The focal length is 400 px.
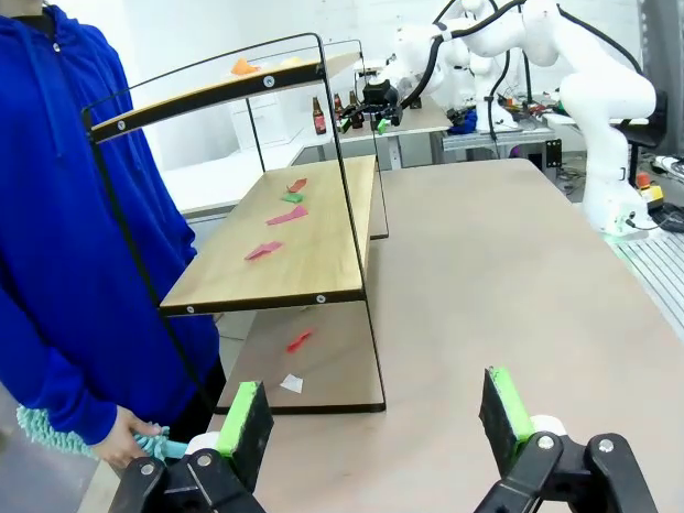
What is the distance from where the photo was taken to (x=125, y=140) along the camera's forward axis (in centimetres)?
57.9

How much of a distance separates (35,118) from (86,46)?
0.590 feet

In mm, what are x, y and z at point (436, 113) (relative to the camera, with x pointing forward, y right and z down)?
(2171, 543, -824)

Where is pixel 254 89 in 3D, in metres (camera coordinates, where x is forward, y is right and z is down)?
(0.253, -0.059, -0.114)

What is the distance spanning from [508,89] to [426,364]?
8.940ft

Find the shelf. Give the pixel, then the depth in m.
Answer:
(290, 253), 0.404 m

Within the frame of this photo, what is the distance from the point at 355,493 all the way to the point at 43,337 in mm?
467

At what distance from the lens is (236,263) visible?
40.5 centimetres

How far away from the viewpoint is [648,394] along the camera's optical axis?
32.8 cm

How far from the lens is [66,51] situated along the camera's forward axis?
443 mm

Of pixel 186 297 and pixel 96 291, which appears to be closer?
pixel 186 297

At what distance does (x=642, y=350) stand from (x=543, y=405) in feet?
0.539

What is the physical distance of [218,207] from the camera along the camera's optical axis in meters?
1.159

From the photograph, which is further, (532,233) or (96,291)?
(532,233)

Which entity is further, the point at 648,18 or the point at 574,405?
the point at 648,18

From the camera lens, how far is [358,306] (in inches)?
22.76

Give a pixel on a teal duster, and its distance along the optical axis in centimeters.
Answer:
(57,436), 46.7 centimeters

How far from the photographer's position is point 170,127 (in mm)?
1817

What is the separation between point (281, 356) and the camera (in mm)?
511
